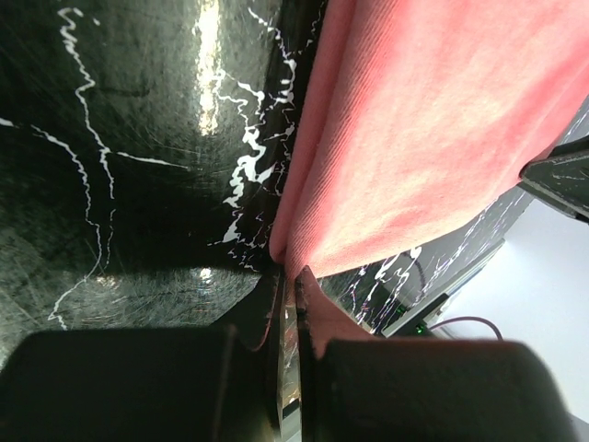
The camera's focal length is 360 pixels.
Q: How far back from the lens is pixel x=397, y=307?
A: 39.5 centimeters
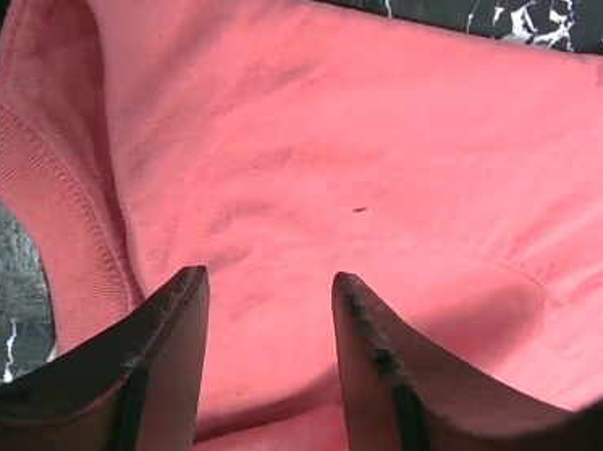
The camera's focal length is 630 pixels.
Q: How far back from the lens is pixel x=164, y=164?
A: 18.0 centimeters
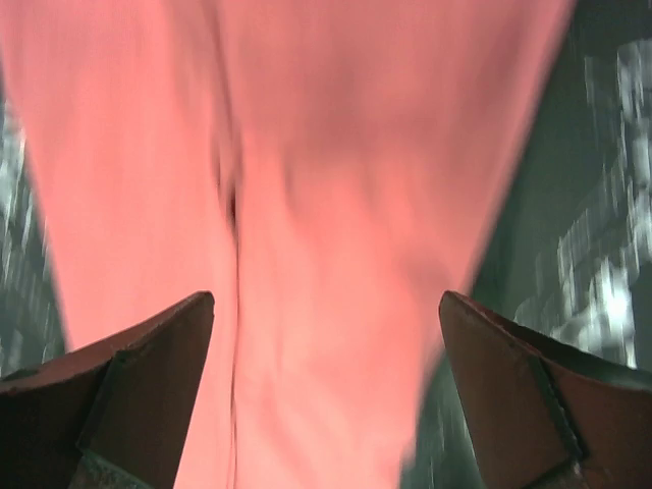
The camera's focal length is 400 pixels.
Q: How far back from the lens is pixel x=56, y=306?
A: 26.3 centimeters
